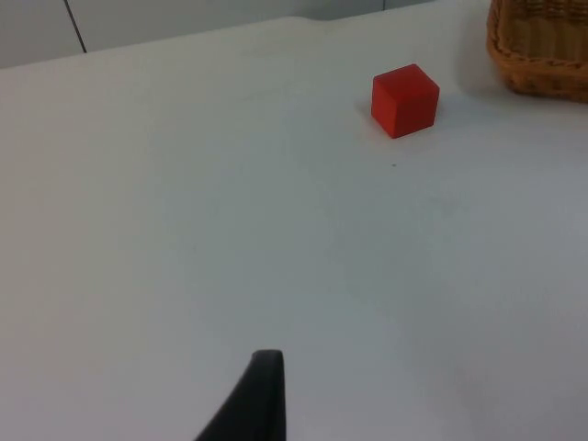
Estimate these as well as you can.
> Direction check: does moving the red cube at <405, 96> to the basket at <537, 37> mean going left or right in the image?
right
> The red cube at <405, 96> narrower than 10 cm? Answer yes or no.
yes
